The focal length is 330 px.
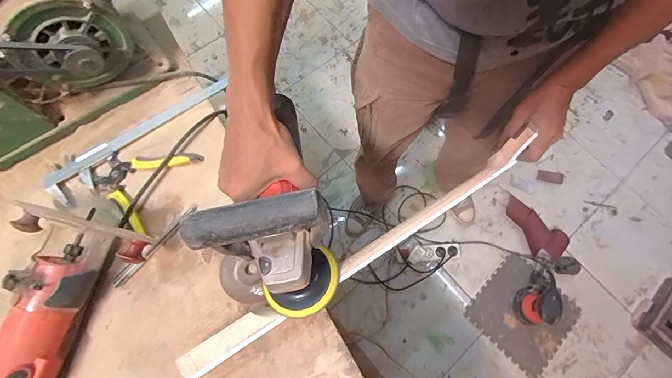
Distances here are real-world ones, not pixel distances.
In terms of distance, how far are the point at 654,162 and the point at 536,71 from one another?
49.86 inches

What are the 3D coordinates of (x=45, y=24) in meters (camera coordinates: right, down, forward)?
(-0.352, -0.200, 0.416)

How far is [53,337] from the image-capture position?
411mm

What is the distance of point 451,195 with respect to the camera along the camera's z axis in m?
0.449

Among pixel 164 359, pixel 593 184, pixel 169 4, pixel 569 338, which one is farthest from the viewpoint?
pixel 169 4

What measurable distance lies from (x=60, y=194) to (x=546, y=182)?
4.685 feet

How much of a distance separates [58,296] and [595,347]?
1428 mm

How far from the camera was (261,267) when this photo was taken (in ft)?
1.152

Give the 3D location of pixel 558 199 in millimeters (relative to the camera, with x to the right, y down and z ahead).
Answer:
(868, 43, 1218)

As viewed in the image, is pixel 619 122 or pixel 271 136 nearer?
pixel 271 136

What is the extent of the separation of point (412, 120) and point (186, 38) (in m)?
1.238

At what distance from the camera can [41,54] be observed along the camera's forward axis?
17.20 inches

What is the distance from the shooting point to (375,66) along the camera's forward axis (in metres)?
0.556

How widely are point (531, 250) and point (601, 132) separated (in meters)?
0.664

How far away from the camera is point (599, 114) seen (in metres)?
1.361

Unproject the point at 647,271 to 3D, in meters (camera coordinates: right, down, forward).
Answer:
(1.160, 0.306, 1.149)

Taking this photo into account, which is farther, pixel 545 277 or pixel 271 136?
pixel 545 277

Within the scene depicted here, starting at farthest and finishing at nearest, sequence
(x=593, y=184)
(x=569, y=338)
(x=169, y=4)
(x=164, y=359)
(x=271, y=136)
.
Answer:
(x=169, y=4)
(x=593, y=184)
(x=569, y=338)
(x=164, y=359)
(x=271, y=136)

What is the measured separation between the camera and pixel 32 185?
517 millimetres

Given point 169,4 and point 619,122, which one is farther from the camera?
point 169,4

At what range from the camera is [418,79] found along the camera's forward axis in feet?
1.704

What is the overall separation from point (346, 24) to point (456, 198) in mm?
1285

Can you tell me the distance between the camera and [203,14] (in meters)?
1.492
